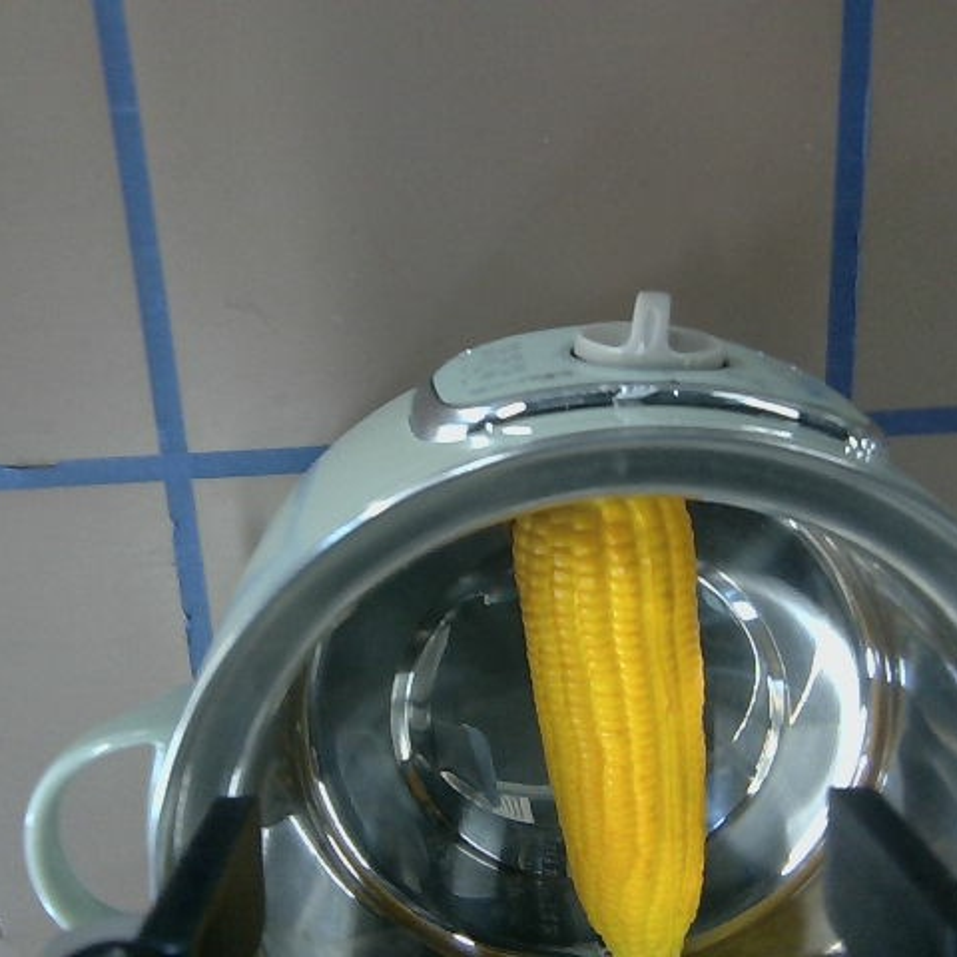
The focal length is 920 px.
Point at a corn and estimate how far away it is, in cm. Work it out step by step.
Location: (607, 569)
Edge pixels: (541, 734), (702, 722)
Apparent size = sqrt((702 - 541)^2 + (734 - 722)^2) = 161 px
Physical size: about 4.4 cm
Distance from the camera = focal length * physical size / apparent size = 920 * 4.4 / 161 = 25.1 cm
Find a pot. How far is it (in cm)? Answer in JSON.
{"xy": [886, 658], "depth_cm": 26.2}
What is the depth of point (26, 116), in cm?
29.0
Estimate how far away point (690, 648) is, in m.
0.25
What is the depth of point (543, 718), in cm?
26.2
